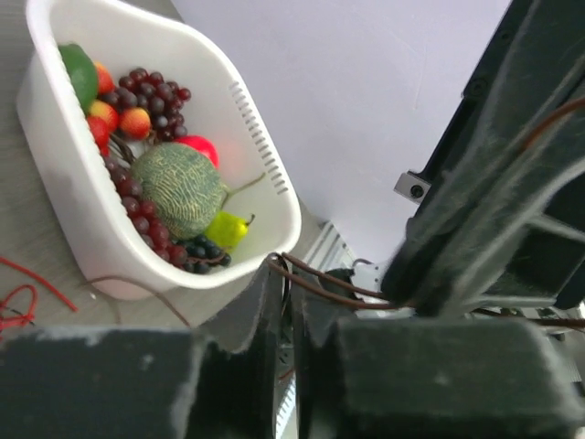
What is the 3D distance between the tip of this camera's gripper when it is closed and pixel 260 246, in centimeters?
34.6

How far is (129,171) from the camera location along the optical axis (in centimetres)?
41.7

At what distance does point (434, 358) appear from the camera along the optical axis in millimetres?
33

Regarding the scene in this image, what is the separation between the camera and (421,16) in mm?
645

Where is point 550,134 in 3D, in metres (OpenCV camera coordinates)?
(0.061, -0.021, 0.084)

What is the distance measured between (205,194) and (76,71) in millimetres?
184

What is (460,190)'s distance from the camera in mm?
79

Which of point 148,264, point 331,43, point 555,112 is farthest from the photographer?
point 331,43

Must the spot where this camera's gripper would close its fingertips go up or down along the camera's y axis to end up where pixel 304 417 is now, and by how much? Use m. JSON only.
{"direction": "down", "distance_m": 0.020}

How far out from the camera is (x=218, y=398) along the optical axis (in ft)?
0.13

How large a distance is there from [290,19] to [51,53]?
1.765 feet

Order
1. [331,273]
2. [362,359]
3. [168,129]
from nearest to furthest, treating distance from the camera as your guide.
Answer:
[362,359] < [168,129] < [331,273]

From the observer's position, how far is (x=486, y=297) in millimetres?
91

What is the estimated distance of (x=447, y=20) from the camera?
63.4 cm

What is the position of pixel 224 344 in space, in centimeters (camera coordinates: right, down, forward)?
(-0.8, 1.5, 4.3)

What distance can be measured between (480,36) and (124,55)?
58.5 centimetres

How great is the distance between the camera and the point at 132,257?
0.968 ft

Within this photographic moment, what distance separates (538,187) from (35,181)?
0.47 m

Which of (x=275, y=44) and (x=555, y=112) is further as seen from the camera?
(x=275, y=44)

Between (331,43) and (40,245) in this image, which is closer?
(40,245)

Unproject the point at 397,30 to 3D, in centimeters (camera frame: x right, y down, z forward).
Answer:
(19.5, -35.8, 66.8)

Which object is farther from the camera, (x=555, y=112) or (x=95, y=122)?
(x=95, y=122)

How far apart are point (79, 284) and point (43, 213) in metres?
0.09

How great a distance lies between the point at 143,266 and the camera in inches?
11.73

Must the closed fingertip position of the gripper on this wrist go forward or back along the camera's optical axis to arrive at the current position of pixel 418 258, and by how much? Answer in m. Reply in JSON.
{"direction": "back", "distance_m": 0.079}

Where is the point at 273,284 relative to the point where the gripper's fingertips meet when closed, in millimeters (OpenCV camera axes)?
(-3, 1, -38)

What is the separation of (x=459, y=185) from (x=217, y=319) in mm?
63
